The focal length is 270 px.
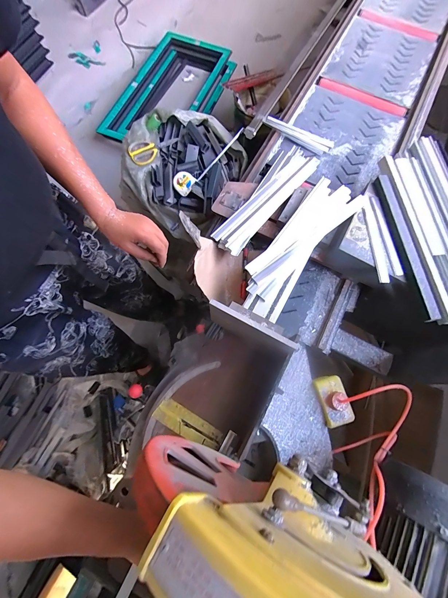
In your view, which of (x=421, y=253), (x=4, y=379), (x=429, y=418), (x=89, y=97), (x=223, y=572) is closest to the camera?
(x=223, y=572)

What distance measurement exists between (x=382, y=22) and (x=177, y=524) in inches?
63.94

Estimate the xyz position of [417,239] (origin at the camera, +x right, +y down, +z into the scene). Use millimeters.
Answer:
(426, -132, 592)

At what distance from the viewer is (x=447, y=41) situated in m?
1.00

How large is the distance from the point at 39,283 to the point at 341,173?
83.2cm

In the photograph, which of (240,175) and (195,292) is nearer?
(240,175)

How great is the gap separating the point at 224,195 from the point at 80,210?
1.155ft

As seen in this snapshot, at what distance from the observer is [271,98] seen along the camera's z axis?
147.3 centimetres

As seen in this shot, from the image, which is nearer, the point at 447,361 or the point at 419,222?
the point at 447,361

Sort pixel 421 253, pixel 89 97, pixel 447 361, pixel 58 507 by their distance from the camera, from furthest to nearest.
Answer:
pixel 89 97, pixel 421 253, pixel 447 361, pixel 58 507

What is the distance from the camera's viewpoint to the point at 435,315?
0.54m

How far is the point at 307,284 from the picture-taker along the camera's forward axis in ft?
2.28

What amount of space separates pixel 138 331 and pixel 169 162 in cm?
78.5

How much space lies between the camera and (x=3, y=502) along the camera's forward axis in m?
0.31

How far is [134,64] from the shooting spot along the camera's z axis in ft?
6.47

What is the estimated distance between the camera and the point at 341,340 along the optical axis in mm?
672

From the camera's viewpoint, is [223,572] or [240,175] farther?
[240,175]

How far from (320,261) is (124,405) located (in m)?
1.03

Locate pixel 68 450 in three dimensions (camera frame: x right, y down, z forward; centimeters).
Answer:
(-65.6, 63.7, 113.2)

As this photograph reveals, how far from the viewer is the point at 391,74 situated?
3.102ft

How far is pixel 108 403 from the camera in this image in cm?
121.6

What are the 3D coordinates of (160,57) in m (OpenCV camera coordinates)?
(-0.455, -1.717, 1.913)

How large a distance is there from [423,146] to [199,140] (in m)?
0.63
